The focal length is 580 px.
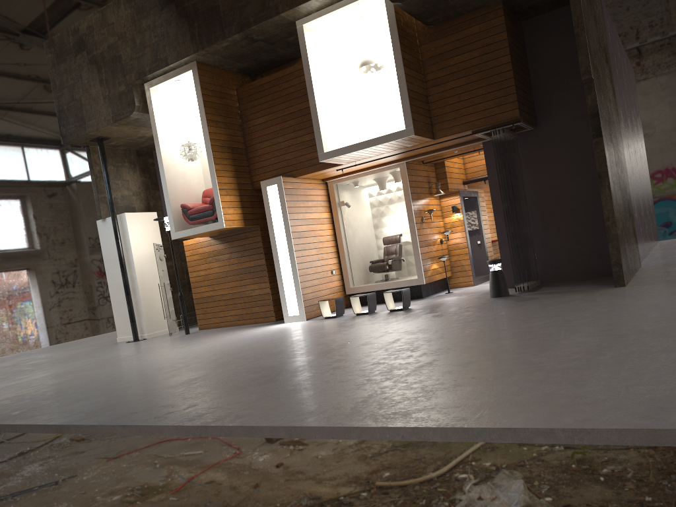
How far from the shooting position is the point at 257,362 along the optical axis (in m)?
7.64

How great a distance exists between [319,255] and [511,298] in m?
4.68

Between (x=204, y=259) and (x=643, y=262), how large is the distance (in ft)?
32.9

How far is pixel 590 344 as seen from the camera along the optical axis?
17.3ft

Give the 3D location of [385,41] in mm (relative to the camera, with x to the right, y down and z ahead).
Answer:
(973, -4964, 12052)

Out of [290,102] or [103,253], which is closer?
[290,102]

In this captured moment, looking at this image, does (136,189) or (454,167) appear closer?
(454,167)

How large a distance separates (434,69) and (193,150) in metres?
6.10

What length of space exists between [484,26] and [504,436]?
8840 mm

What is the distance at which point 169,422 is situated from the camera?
4983 millimetres

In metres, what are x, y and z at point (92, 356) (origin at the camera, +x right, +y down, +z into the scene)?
(-5.27, 1.57, 12.54)

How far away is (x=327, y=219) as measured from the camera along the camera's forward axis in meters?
13.6

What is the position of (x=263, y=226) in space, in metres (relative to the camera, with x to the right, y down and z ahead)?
(-1.71, -1.29, 13.43)

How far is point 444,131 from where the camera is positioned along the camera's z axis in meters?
10.8

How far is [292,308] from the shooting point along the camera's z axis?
1248cm

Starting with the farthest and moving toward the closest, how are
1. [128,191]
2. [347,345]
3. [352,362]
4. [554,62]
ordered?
[128,191], [554,62], [347,345], [352,362]

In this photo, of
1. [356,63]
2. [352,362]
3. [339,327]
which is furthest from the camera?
[356,63]

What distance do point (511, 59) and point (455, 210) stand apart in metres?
4.32

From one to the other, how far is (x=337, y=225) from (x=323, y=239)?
62cm

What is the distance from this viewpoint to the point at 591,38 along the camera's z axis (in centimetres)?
924

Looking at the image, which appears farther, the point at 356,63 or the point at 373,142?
the point at 356,63

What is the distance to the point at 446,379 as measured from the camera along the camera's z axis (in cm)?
487

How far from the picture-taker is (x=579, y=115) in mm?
10904
